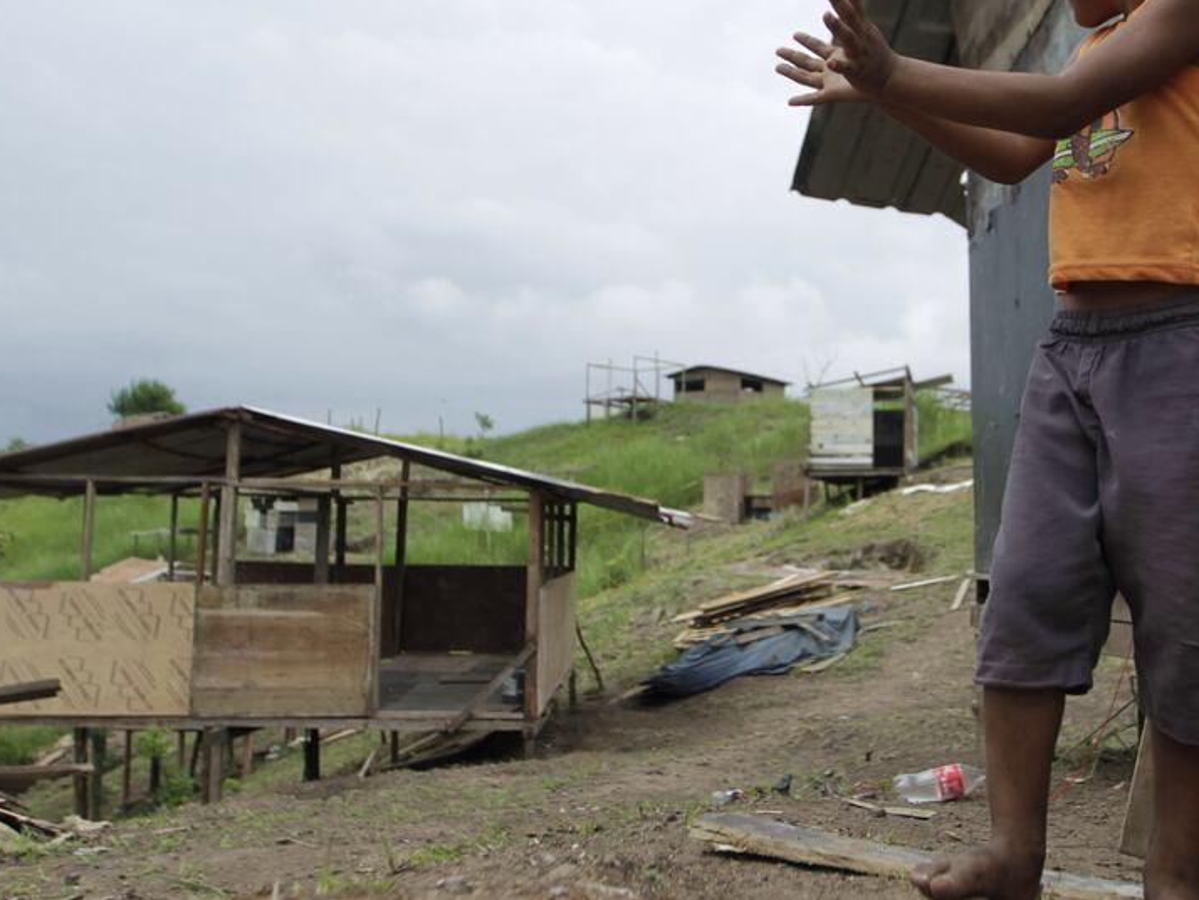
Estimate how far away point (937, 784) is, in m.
4.723
